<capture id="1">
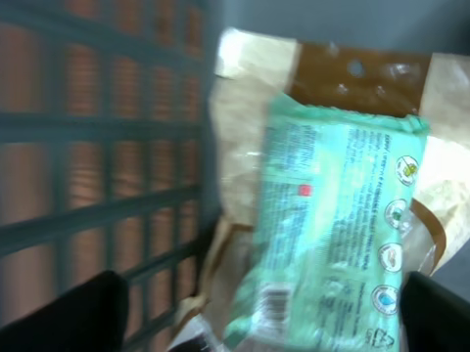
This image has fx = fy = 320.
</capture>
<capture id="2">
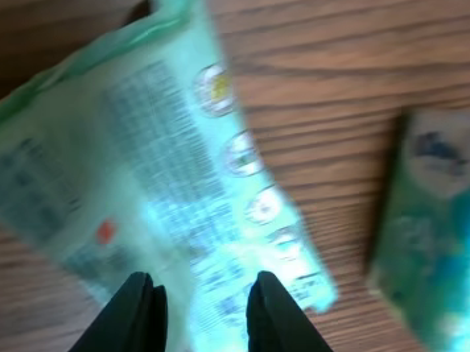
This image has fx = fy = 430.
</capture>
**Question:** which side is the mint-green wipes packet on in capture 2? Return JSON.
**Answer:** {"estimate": "left"}

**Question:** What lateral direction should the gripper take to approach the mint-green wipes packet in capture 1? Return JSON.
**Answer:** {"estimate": "right"}

